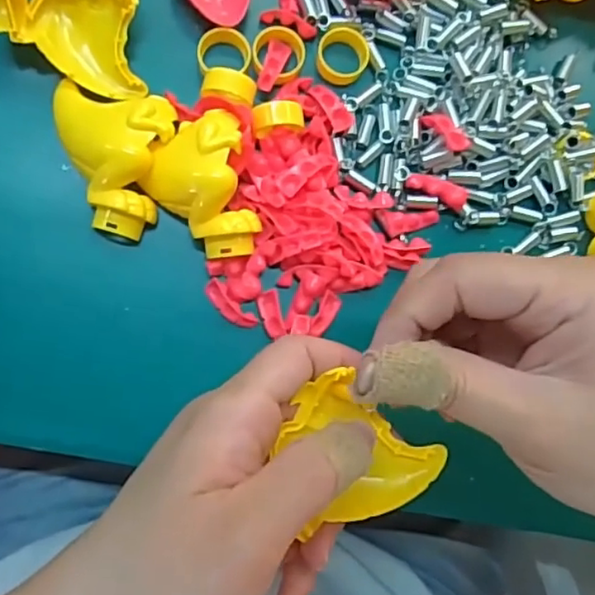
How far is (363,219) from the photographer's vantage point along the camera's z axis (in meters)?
0.302

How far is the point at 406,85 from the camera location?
12.14 inches

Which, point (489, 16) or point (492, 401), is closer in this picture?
point (492, 401)

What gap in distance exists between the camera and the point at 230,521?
17.3cm

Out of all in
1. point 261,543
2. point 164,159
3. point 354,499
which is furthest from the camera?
point 164,159

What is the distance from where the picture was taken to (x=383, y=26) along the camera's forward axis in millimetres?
309

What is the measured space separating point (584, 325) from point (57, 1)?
267 millimetres

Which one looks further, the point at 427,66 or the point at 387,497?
the point at 427,66

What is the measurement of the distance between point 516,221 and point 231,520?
217mm

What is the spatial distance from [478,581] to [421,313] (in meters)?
0.355

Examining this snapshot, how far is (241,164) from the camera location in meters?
0.275

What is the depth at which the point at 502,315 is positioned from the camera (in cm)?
19.0

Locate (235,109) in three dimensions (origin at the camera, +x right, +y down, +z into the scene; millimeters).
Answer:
(-29, -87, 279)

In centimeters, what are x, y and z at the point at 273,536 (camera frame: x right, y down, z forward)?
(-0.7, 6.7, 17.5)

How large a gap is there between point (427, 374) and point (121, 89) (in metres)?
0.200

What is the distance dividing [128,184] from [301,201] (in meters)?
0.080

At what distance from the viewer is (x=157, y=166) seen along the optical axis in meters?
0.276

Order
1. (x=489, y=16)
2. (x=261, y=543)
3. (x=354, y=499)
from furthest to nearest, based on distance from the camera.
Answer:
(x=489, y=16) → (x=354, y=499) → (x=261, y=543)

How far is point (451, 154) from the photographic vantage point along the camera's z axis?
304 millimetres

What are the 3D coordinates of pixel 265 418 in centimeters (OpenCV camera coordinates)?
(-1.0, 3.9, 20.4)

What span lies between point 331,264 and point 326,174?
4.2cm

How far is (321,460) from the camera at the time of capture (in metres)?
0.188

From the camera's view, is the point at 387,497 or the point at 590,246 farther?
the point at 590,246
